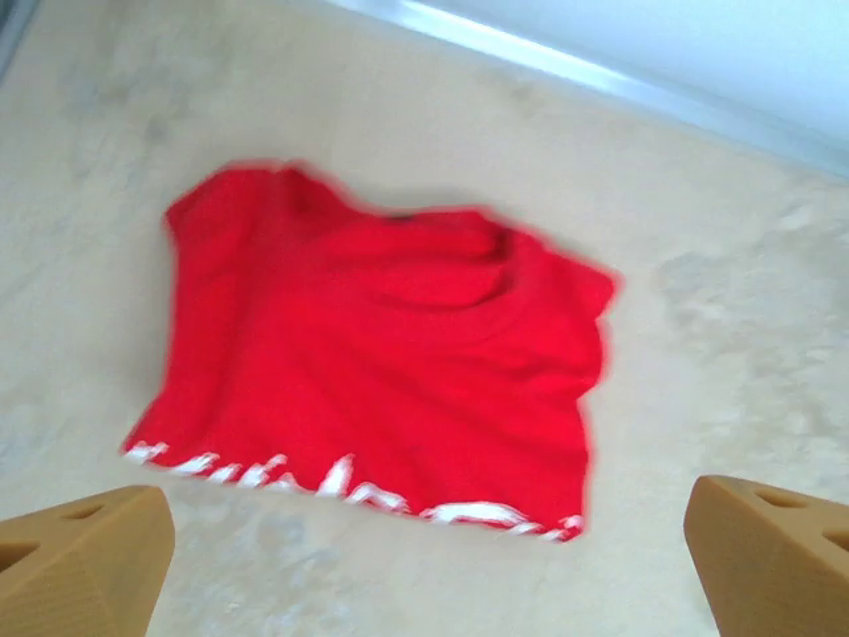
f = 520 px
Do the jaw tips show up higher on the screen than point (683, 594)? Yes.
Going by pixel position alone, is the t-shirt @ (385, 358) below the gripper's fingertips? No.
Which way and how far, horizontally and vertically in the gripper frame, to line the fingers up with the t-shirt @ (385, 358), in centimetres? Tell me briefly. Move the gripper 2.0 cm left and 6.9 cm down.
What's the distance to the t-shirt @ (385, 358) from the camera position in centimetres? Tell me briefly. Looks like 27.5 cm.
